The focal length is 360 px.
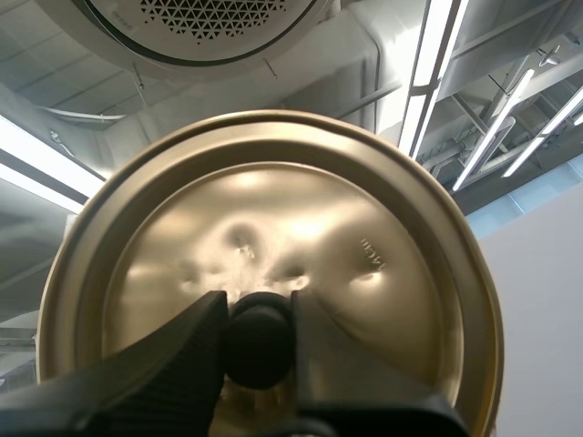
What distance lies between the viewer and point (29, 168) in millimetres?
885

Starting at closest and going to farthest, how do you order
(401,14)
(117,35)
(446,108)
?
(117,35) < (401,14) < (446,108)

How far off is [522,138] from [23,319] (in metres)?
2.796

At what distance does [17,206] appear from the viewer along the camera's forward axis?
125.9 cm

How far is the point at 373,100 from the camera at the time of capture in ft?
4.004

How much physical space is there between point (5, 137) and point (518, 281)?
3.398 ft

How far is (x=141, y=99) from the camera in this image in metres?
1.195

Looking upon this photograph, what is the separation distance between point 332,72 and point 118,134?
757mm

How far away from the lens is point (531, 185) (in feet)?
7.153

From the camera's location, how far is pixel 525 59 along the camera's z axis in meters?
1.267

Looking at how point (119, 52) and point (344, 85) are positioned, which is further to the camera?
point (344, 85)

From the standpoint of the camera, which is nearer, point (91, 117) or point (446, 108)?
point (91, 117)

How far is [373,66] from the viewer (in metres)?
1.111

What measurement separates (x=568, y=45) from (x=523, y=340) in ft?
4.485

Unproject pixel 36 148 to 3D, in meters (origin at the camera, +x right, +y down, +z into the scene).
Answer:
(-0.646, -0.171, 0.867)

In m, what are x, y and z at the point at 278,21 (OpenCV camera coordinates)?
(-0.042, -0.421, 0.754)

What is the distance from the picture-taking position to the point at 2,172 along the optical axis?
2.790 feet
